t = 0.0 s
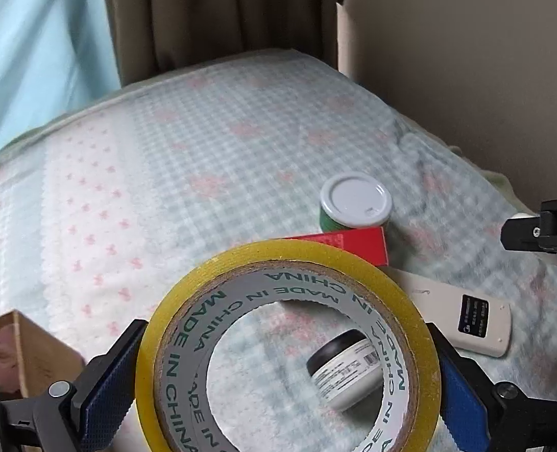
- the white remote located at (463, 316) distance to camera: 9.6 inches.
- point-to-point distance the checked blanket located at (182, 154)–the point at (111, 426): 15.9 inches.
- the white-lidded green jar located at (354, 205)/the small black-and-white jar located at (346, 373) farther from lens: The white-lidded green jar.
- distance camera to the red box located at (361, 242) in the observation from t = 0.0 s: 10.2 inches.
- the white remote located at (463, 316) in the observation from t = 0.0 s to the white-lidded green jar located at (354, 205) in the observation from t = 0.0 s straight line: 5.9 inches.
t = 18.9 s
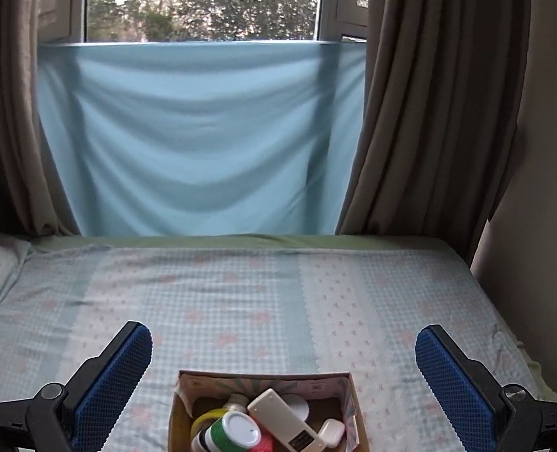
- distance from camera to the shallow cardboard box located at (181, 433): 17.3 inches.
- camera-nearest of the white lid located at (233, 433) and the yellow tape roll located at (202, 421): The white lid.
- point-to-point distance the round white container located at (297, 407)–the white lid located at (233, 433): 6.5 inches.
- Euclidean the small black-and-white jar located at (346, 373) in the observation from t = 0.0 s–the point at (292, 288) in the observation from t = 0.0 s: 5.6 inches.
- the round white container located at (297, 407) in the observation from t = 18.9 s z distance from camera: 20.5 inches.
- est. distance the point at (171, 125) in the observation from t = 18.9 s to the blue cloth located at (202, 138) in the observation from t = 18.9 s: 4.4 inches.
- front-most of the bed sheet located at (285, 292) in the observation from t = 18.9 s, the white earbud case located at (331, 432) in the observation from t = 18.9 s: The white earbud case.
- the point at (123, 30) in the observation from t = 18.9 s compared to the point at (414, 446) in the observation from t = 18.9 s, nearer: The point at (414, 446) in the observation from t = 18.9 s.
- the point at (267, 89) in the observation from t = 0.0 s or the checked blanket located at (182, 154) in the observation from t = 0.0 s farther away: The point at (267, 89) in the observation from t = 0.0 s.
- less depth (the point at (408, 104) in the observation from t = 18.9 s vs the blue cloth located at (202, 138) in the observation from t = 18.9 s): The point at (408, 104) in the observation from t = 18.9 s.
